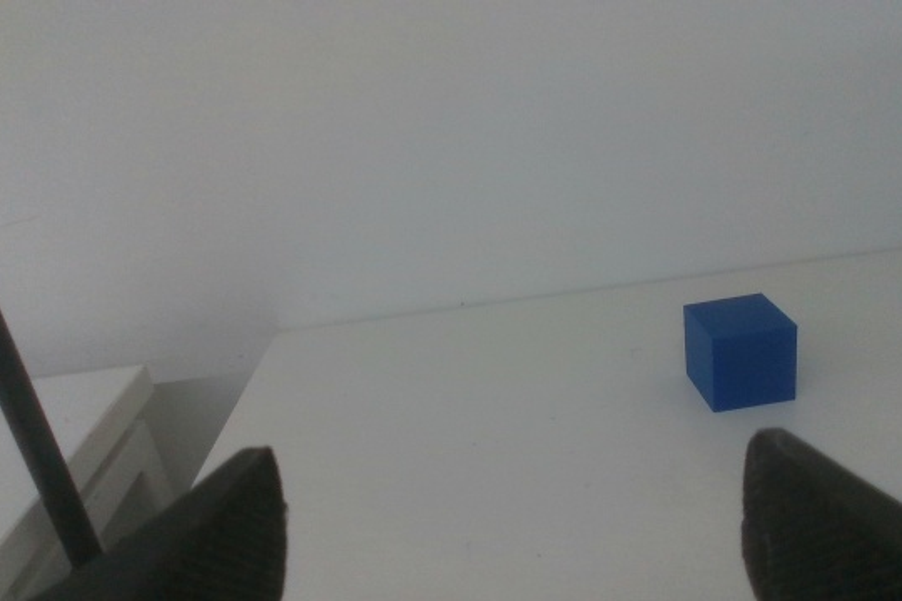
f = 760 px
<question>What's the blue cube near (x=740, y=351)'s width?</question>
<answer>66 millimeters</answer>
